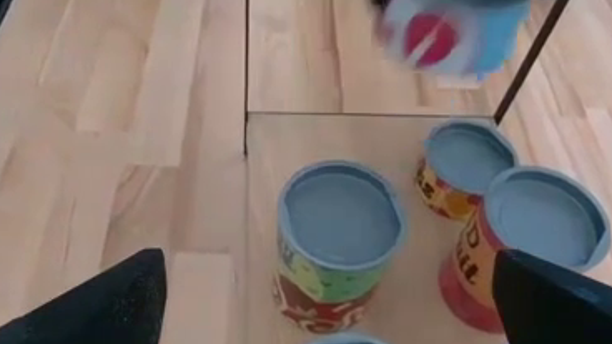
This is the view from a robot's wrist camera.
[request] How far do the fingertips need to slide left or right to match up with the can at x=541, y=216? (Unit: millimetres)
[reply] 123 right
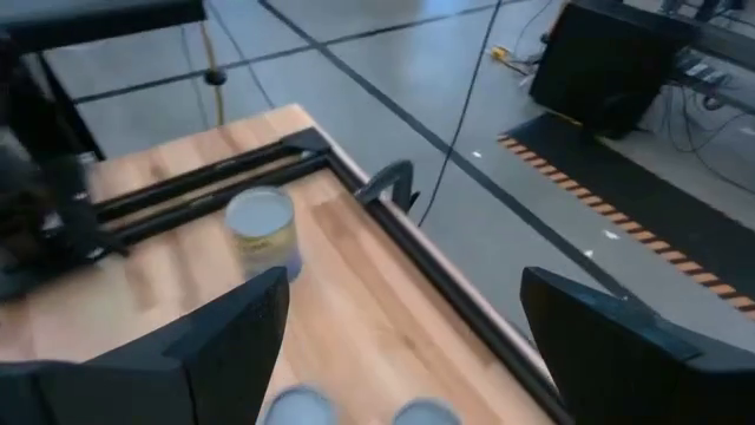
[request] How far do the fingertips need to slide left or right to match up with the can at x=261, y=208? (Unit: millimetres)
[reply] 125 left
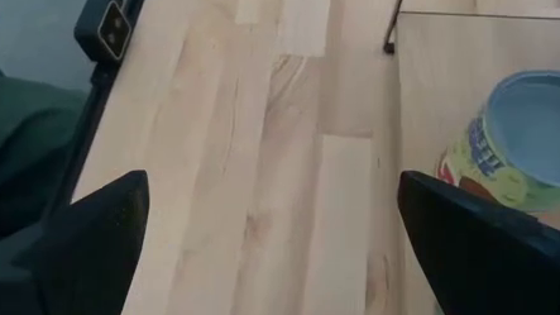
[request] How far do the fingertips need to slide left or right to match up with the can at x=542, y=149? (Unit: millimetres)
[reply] 134 right
